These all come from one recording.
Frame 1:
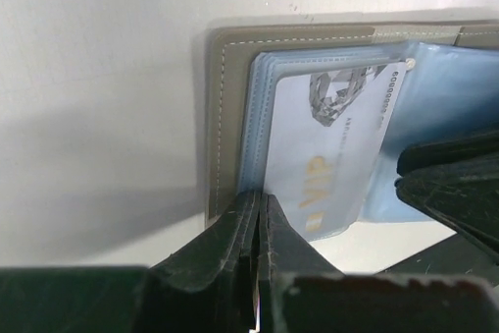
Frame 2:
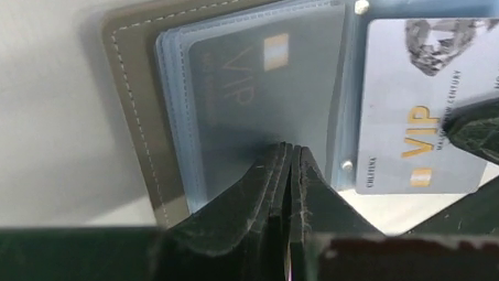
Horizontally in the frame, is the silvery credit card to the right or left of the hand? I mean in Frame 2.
right
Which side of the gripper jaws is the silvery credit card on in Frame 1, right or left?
right
